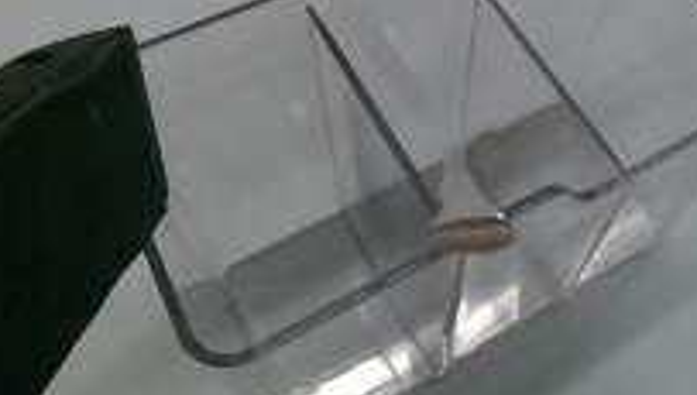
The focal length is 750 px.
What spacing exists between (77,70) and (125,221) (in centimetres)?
1.8

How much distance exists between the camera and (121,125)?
0.087 metres

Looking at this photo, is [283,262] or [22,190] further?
[283,262]

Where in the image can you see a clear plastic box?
[444,180]

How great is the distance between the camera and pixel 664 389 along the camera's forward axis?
203 millimetres

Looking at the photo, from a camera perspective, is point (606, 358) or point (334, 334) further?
point (606, 358)

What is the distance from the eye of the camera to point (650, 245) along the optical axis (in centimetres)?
21.5

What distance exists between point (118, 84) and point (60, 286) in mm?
22

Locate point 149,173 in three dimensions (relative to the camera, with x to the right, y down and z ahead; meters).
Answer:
(-0.023, -0.003, 0.093)

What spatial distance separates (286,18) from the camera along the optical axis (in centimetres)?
14.8

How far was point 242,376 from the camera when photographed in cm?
11.8

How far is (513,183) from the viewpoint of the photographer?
9.06 inches

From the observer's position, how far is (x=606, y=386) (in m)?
0.205

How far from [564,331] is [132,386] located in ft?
0.391

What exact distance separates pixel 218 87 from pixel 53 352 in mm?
86

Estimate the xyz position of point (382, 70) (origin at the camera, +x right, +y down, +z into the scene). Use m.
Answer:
(0.009, -0.031, 0.178)

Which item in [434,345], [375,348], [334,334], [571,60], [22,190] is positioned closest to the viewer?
[22,190]

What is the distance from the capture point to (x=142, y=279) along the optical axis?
0.231 metres
